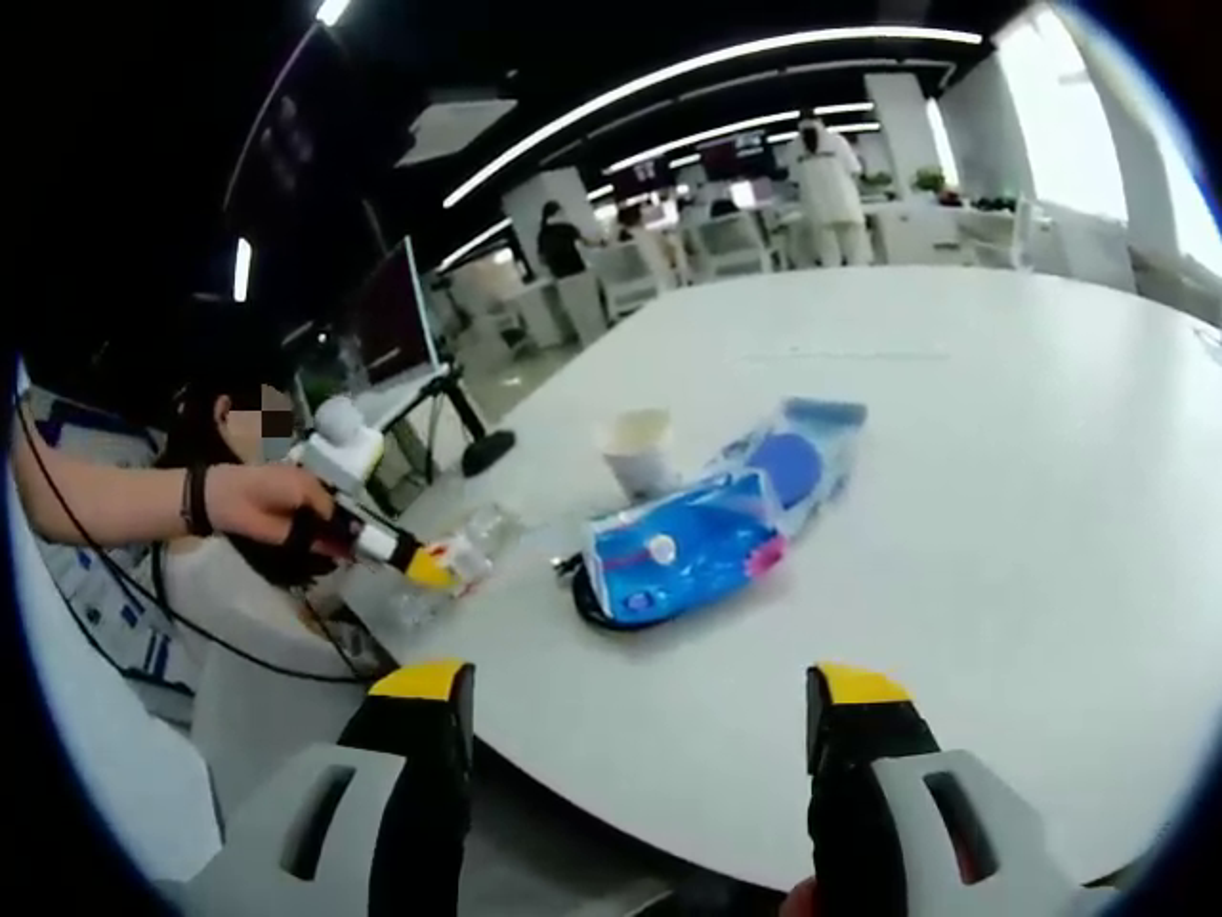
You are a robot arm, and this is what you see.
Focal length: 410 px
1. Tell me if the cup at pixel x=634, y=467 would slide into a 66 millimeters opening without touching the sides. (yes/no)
Yes.
